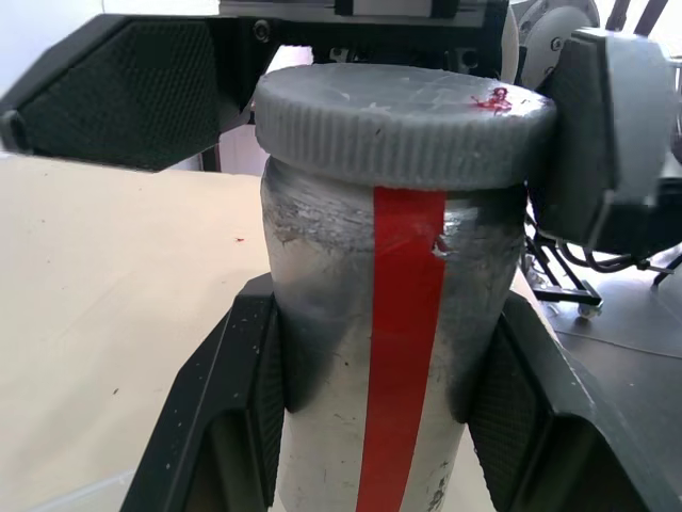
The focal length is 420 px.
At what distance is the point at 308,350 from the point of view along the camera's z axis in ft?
0.229

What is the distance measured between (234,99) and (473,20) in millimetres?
54

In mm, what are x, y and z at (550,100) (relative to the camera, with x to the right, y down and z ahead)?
(31, -23, 61)

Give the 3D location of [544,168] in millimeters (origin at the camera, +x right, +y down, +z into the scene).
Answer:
(29, -13, 60)

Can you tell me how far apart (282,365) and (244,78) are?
63 mm

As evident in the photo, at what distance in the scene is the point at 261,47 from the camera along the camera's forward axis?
93 millimetres

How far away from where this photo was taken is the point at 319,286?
2.47 inches

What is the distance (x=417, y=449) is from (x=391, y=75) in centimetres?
6.6

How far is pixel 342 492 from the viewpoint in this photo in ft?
0.274

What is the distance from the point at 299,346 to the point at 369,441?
0.022 metres

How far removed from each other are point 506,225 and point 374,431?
0.136ft

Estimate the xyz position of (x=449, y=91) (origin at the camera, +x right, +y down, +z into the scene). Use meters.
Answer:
(0.016, -0.025, 0.063)

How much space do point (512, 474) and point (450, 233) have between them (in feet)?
0.127

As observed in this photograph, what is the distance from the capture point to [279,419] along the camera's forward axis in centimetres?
7.7

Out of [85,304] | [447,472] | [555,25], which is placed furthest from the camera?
[85,304]

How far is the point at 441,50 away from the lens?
0.092 metres

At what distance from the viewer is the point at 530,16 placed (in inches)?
7.54

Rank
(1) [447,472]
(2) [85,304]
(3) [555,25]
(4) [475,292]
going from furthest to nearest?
(2) [85,304] > (3) [555,25] > (1) [447,472] > (4) [475,292]

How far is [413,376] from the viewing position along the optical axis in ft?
0.219

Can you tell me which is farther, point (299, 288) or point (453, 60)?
point (453, 60)

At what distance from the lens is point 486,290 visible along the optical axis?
2.47 inches

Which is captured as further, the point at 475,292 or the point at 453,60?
the point at 453,60

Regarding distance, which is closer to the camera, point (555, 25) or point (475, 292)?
point (475, 292)
